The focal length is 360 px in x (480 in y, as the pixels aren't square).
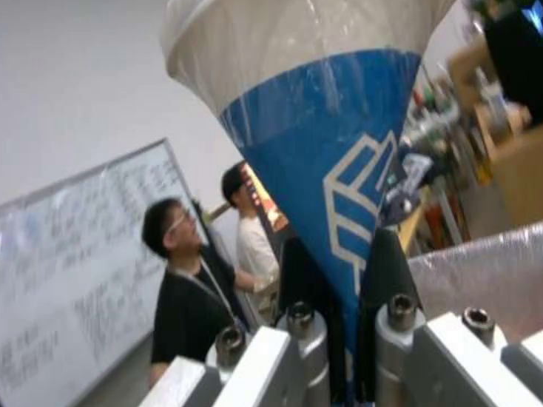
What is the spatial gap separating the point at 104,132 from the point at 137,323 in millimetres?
1056

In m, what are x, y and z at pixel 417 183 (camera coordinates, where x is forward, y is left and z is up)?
(1.405, -0.590, 0.062)

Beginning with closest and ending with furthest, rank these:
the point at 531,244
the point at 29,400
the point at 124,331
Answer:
1. the point at 531,244
2. the point at 29,400
3. the point at 124,331

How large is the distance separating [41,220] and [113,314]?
58.6cm

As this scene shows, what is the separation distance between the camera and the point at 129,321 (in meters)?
2.42

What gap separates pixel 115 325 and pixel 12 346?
527mm

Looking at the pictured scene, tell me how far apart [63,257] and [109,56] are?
4.131 feet

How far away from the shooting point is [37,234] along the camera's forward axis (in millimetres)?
2170

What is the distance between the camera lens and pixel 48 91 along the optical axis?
2517mm

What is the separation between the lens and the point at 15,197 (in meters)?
2.20

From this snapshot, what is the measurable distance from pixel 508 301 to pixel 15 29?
3.03 m

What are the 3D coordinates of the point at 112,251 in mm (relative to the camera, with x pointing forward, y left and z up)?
(2450, 1029, -237)

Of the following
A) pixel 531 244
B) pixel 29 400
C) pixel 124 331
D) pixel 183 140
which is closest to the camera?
pixel 531 244

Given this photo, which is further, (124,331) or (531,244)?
(124,331)

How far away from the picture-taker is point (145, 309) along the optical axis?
2518 mm

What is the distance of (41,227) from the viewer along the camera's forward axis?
2.20 metres

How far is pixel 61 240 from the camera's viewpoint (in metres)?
2.25

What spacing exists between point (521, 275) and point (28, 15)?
10.198ft

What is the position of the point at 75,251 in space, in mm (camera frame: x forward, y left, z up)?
(2291, 1181, -217)

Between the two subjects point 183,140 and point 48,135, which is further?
point 183,140

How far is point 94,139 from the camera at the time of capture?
262.2cm

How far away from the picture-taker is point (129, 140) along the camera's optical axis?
2.80 meters

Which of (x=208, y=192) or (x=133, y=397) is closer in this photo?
(x=133, y=397)
